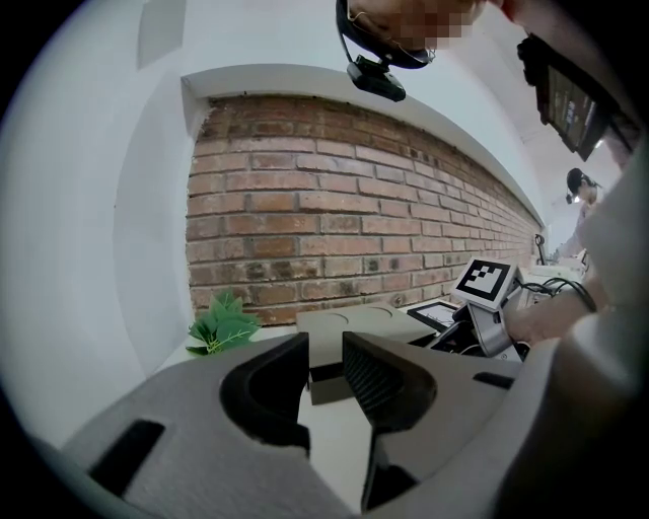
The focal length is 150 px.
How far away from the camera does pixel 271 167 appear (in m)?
0.358

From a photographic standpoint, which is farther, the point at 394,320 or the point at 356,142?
the point at 356,142

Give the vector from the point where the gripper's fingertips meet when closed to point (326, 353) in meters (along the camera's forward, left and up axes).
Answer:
(0.094, 0.007, -0.087)

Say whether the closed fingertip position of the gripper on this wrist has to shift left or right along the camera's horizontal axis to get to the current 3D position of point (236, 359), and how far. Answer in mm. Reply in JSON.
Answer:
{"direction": "left", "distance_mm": 51}

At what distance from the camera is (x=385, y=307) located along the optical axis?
35.5cm

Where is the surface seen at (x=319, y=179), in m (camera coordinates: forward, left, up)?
(0.391, 0.014, 0.213)

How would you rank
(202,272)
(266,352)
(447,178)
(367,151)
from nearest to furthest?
(266,352)
(202,272)
(367,151)
(447,178)

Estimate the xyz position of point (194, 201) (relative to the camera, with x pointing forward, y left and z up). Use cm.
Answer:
(31.3, 34.0, 14.8)

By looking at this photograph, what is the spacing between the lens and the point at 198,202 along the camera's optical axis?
0.316 m

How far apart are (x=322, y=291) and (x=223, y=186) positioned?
382mm

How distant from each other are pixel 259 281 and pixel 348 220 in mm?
285

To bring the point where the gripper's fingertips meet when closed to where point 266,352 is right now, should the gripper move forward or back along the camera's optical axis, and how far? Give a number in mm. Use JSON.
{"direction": "back", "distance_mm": 40}

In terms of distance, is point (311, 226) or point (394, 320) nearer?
point (394, 320)

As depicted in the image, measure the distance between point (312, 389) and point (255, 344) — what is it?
0.167 metres

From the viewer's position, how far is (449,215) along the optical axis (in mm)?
520

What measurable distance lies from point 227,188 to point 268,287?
278 millimetres

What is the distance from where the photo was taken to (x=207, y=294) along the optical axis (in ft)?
1.080

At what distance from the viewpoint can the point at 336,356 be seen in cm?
19.6

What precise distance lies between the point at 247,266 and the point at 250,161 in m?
0.277

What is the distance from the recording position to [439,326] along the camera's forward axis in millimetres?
299

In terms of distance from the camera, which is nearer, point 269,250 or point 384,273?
point 269,250

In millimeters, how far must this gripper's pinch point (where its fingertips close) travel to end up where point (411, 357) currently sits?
60

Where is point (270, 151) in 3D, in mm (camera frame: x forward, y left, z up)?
(355, 149, 291)

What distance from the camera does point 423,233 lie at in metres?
0.481

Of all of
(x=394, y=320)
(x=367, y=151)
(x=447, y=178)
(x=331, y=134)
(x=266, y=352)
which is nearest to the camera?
(x=266, y=352)

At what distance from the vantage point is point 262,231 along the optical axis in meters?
0.359

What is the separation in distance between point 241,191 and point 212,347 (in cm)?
35.5
